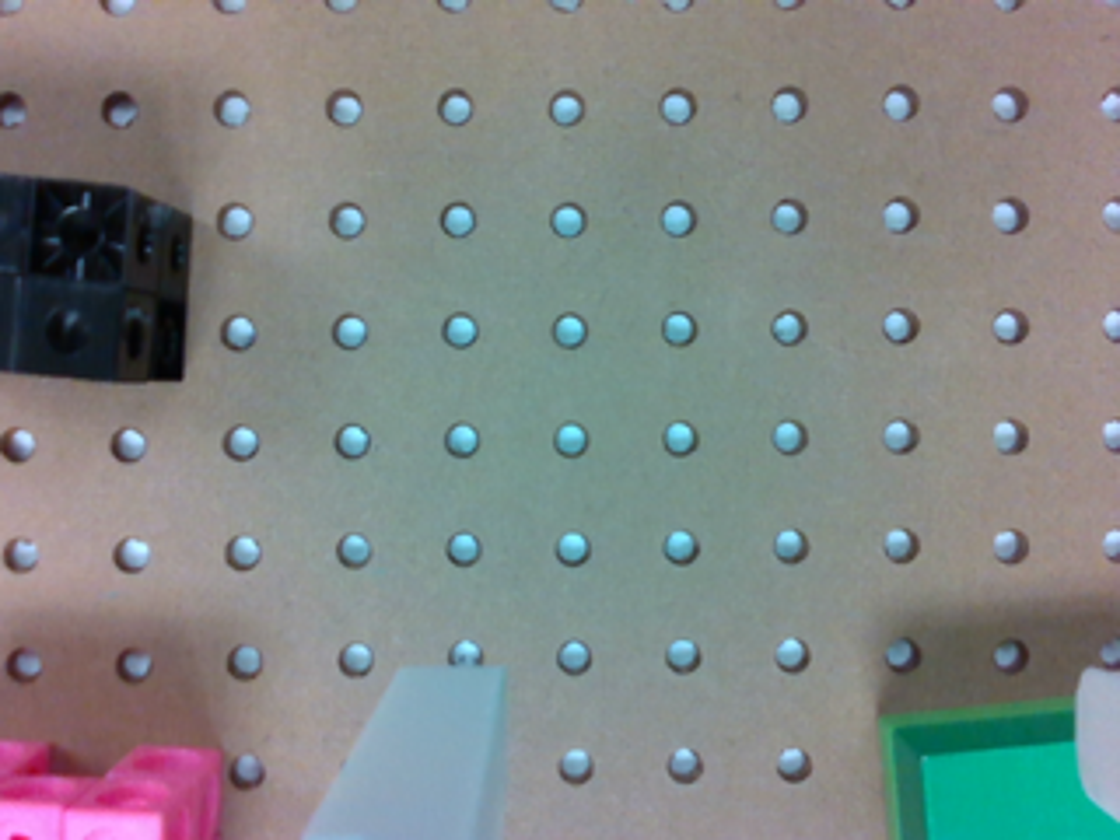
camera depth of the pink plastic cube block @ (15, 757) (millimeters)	239
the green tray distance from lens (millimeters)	221
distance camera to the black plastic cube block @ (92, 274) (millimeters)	212
